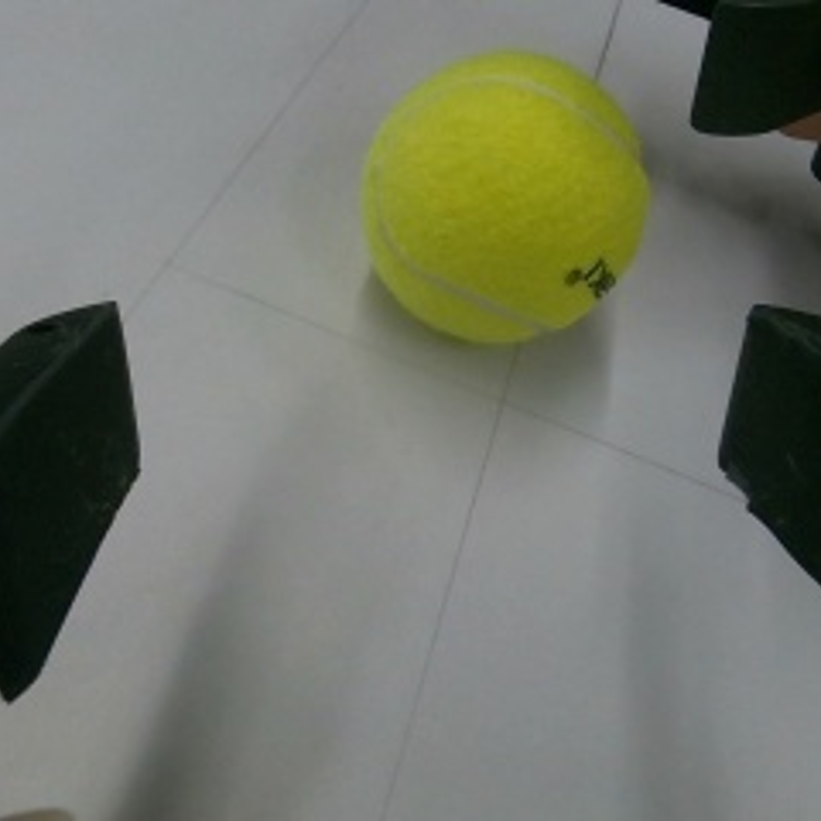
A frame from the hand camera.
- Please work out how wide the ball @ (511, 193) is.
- ~6.3 cm.
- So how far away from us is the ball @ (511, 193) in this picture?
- ~14.7 cm.
